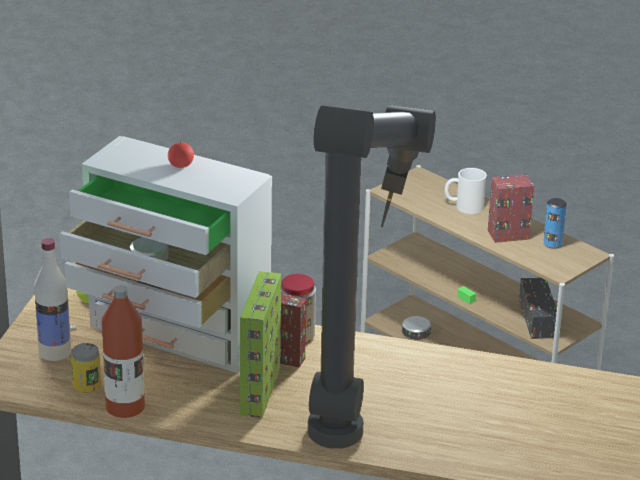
If I'm looking through this camera, how far away is the box at pixel (260, 344)? Answer: 13.0 ft
Is the bottle at pixel (123, 356) nearer than 5.8 ft to the camera or not? Yes or no? Answer: no
please estimate depth for the jar at pixel (86, 367) Answer: 13.4 ft
